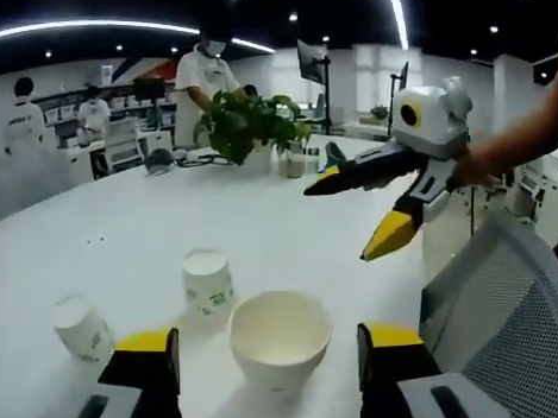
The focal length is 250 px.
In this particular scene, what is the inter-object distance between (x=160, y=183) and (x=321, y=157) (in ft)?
2.062

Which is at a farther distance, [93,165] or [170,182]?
[93,165]

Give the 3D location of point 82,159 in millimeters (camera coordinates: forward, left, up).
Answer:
(2057, 2097, 540)

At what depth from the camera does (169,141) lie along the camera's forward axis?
3.049 m

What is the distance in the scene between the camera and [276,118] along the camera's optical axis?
2.581ft

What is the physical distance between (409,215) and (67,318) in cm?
32.3

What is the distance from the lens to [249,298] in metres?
0.186

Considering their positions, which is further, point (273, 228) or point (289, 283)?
point (273, 228)

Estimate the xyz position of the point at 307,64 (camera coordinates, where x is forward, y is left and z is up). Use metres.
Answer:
(1.925, -0.263, 1.257)

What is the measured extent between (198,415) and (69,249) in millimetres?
461

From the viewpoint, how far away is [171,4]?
2.746 meters

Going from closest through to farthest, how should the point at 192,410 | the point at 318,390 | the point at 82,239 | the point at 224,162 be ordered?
the point at 192,410 → the point at 318,390 → the point at 82,239 → the point at 224,162

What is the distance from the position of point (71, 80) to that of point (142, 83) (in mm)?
2021

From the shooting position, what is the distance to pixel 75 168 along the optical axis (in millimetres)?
1973

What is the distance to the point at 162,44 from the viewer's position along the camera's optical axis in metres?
4.460

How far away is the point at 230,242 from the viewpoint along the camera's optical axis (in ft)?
1.520

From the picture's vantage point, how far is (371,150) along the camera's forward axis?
0.281 meters

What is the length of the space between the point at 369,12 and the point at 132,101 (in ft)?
16.912

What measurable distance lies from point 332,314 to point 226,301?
0.136 m

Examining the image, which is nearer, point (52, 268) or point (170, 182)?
point (52, 268)

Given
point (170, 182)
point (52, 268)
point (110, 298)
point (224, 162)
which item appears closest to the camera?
point (110, 298)

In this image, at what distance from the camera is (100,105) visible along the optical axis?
3.030 meters

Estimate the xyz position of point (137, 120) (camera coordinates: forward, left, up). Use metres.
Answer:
(2.740, 1.819, 1.159)
